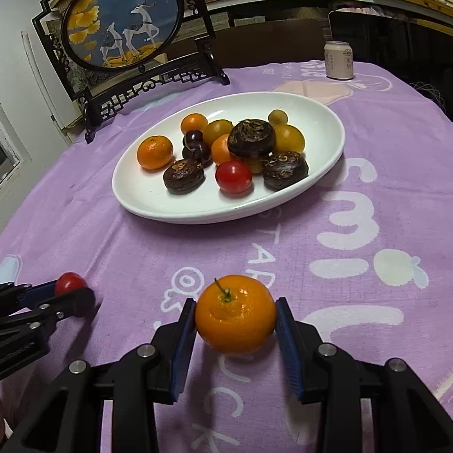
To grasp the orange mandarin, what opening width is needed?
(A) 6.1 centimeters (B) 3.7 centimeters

B

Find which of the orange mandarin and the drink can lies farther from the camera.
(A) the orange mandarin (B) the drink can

B

